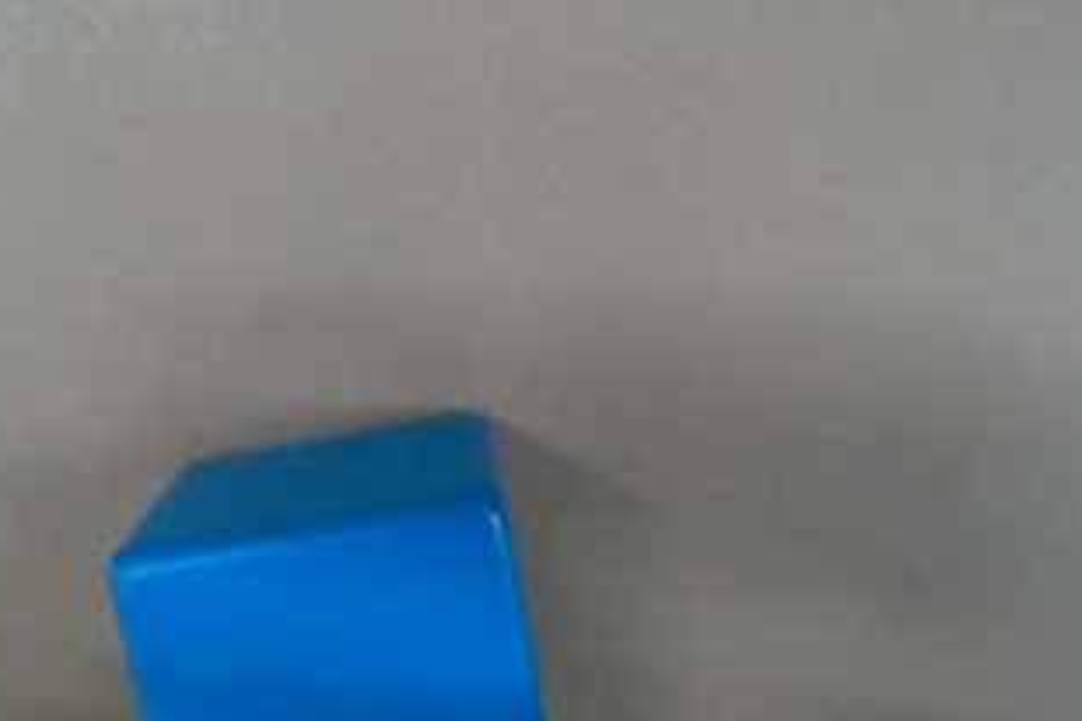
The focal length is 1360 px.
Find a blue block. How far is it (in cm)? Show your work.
Pixel: (316, 596)
Opposite edges: (139, 701), (525, 631)
Size in the image = √((525 − 139)² + (701 − 631)²) = 392 px
Actual size ≈ 4.8 cm
Distance from the camera = focal length × actual size ÷ size in the image = 1360 × 4.8 ÷ 392 = 16.7 cm
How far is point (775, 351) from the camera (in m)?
0.199
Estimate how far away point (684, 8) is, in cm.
19.2
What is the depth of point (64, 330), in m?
0.202
